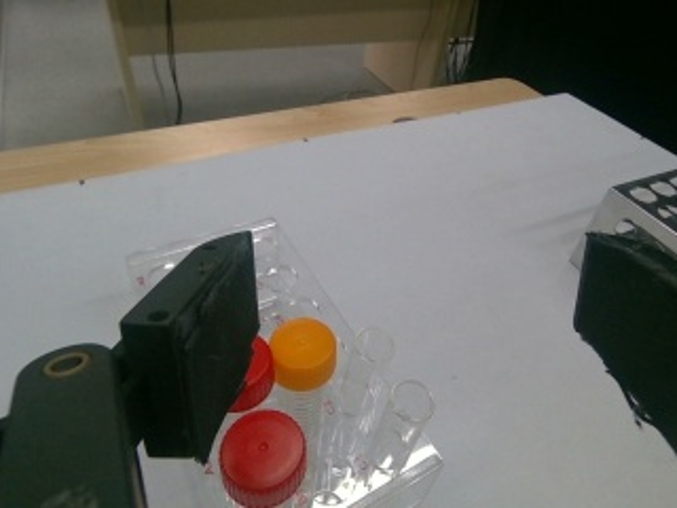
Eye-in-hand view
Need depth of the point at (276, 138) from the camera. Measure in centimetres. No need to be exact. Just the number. 50
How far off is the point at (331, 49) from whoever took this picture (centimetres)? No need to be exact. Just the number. 246
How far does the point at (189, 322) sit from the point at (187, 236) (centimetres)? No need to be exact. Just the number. 29
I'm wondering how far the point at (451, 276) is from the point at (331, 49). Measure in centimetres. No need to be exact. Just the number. 239
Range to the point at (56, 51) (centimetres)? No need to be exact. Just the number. 217
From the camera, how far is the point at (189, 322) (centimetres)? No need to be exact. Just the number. 7
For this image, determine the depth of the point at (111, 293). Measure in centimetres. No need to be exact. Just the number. 30
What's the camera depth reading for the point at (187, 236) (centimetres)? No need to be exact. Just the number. 35
